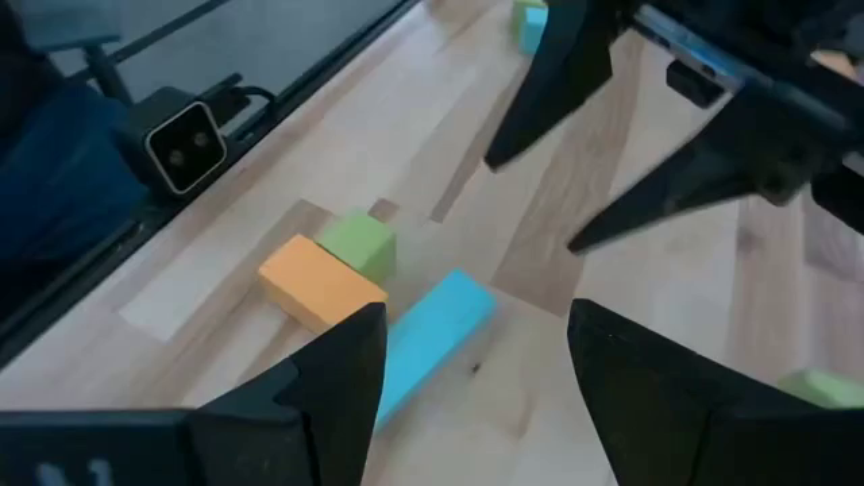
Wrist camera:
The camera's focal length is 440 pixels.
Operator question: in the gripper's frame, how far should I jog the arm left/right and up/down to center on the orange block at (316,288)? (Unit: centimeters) 6.8 cm left, 3.8 cm down
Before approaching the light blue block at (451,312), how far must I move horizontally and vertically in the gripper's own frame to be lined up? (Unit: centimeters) 0.3 cm left, 5.6 cm down
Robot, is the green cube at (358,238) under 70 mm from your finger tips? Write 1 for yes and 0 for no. 0
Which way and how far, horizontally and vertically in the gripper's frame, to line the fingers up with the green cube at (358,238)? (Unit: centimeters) 5.1 cm left, 2.1 cm down
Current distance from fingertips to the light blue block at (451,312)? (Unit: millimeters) ~118 mm
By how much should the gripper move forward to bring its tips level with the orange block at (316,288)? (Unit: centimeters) ~9.5 cm
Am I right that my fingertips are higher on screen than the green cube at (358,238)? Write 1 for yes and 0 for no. 0
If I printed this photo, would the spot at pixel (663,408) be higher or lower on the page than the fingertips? lower
